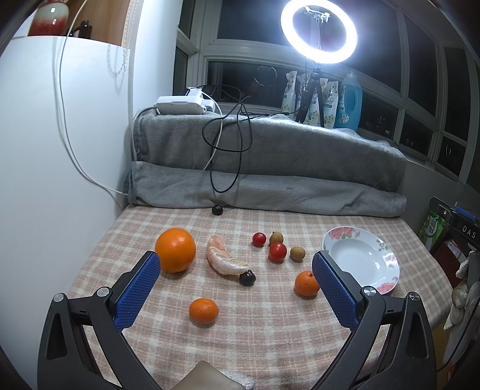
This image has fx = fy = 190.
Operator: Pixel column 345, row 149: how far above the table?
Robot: about 16.6cm
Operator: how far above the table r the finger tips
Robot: about 14.4cm
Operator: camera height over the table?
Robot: about 24.0cm
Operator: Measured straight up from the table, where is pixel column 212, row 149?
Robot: about 12.3cm
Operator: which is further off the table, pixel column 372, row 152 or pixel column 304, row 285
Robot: pixel column 372, row 152
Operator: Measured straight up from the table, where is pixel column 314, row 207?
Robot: about 1.9cm
